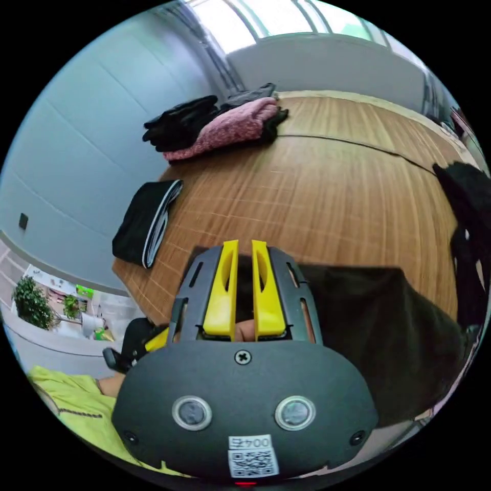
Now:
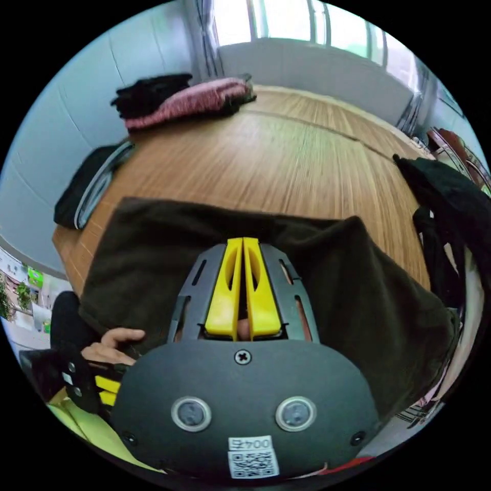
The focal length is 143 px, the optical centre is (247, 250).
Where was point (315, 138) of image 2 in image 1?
[360, 163]
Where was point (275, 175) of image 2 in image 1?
[331, 220]
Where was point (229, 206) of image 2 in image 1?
[295, 258]
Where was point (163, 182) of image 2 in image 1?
[228, 229]
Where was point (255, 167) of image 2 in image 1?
[312, 212]
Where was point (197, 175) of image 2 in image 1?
[260, 223]
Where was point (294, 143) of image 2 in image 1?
[342, 175]
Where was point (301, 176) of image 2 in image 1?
[353, 219]
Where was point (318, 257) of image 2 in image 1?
[366, 306]
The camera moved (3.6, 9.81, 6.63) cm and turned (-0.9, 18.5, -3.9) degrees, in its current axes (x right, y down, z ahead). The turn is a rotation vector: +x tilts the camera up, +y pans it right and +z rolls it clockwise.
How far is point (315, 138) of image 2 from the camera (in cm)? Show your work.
Match in image 1: (360, 163)
Lens distortion: too large to triangulate
Depth ≈ 34.7 cm
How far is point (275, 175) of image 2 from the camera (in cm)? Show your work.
Match in image 1: (331, 220)
Lens distortion: too large to triangulate
Depth ≈ 28.4 cm
